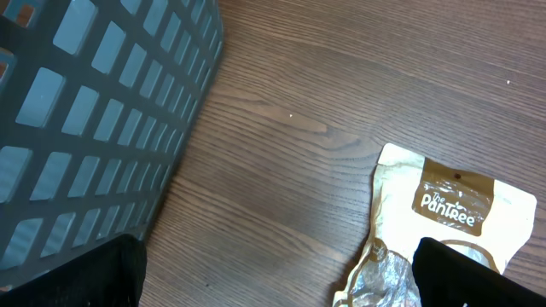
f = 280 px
Range to the grey lattice basket seen at <108, 60>?
About 15.0cm.
does the tool need to go right to center on the tan Pantree snack pouch seen at <437, 201>
Answer yes or no.
Yes
How far in front of the tool tip does the tan Pantree snack pouch seen at <437, 201> sit along the gripper's pointing direction, ignoring sideways offset?
15.5cm ahead.
Does the hand have to go higher or lower in its camera image to point at the grey lattice basket seen at <108, 60>?
Up, in the camera frame.
